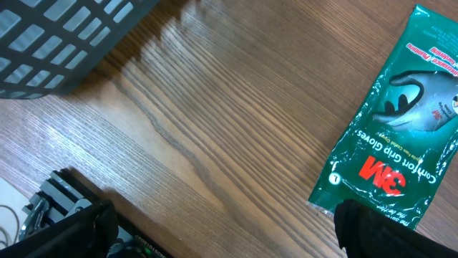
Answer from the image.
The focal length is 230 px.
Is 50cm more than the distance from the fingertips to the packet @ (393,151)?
yes
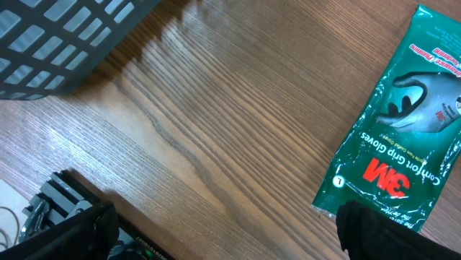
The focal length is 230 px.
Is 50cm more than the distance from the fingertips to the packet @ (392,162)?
yes
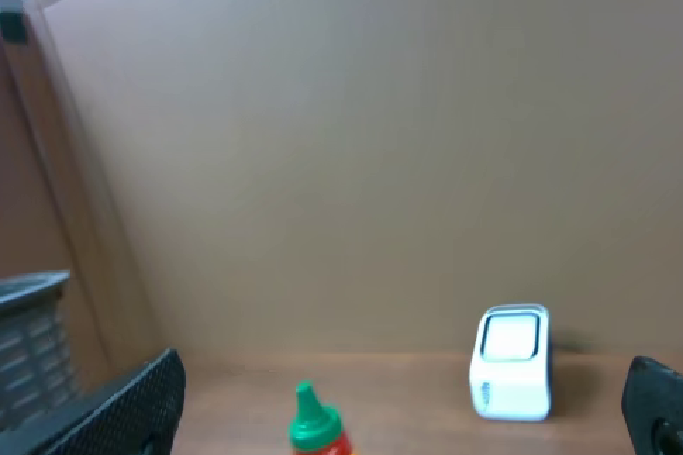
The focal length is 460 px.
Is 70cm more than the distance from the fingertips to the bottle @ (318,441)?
yes
